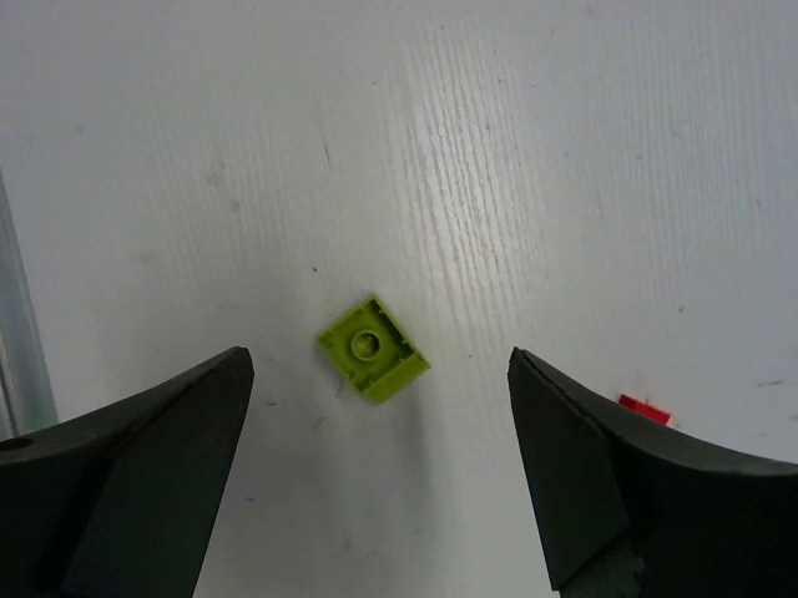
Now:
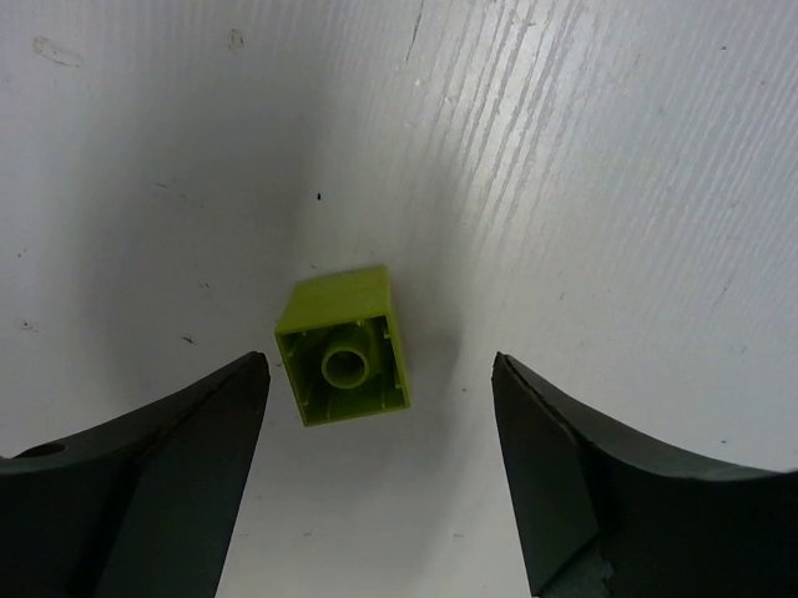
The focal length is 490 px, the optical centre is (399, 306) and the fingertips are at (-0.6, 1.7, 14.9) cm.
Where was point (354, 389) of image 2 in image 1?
[381, 361]
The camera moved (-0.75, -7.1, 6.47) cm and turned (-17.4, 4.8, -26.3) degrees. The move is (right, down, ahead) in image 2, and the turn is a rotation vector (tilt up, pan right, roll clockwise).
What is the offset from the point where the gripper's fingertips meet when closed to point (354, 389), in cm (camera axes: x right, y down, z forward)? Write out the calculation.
In image 1: (381, 361)
Lens distortion: small
With the camera's turn undone = (381, 361) rotated by (17.4, -4.8, 26.3) degrees = (351, 192)
Disparity in y = 192 − 389 = -197 px
Pixels from centre = 192 − 306 = -114 px
Depth = (focal length × move down − pixels from centre × move ahead) / disparity = (490 × (-7.1) − (-114) × 6.47) / (-197) = (-3479 − (-737.58)) / (-197) = -2741.42 / (-197) = 13.9 cm
Right of the camera = (x − centre x) × depth / focal length = (354 − 399) × 13.9 / 490 = -1.3 cm
Down from the camera = (y − centre y) × depth / focal length = (389 − 306) × 13.9 / 490 = 2.4 cm
From the fingertips = (right, down, depth) − fingertips = (-1.3, 2.4, 13.9) − (-0.6, 1.7, 14.9) = (-0.7, 0.7, -1.0) cm
Would the fingertips close on that exact spot? yes
